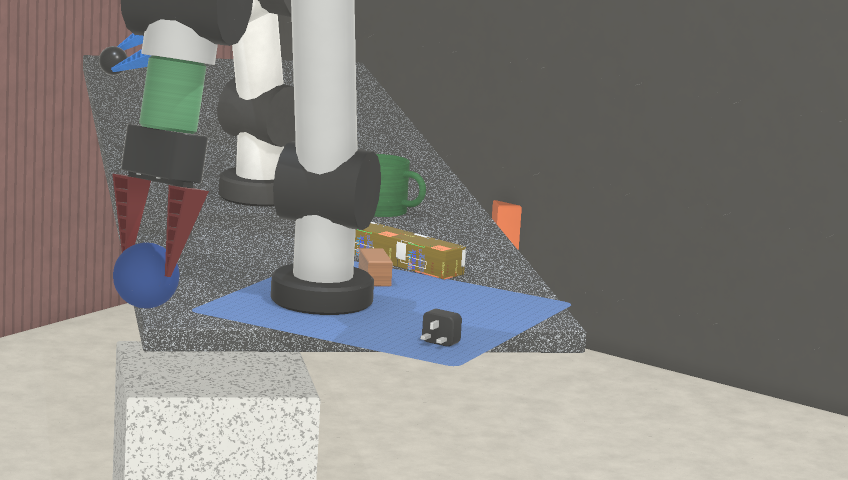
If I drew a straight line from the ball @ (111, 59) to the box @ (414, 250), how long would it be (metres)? As the crow flies, the ball @ (111, 59) to the box @ (414, 250) is 0.5 meters.
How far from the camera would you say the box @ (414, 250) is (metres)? The camera depth at the box @ (414, 250) is 3.2 meters.
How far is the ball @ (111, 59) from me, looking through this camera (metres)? In this image, the depth of the ball @ (111, 59) is roughly 3.2 meters.
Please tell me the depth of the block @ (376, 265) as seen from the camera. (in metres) The camera is separated from the block @ (376, 265) by 3.1 meters.
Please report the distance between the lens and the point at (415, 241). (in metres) From the viewpoint of this photo, the point at (415, 241) is 3.2 meters away.
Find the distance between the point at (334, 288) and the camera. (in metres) The point at (334, 288) appears at a camera distance of 2.9 meters.
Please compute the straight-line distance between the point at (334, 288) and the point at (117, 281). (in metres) The point at (334, 288) and the point at (117, 281) sit about 0.5 meters from each other.
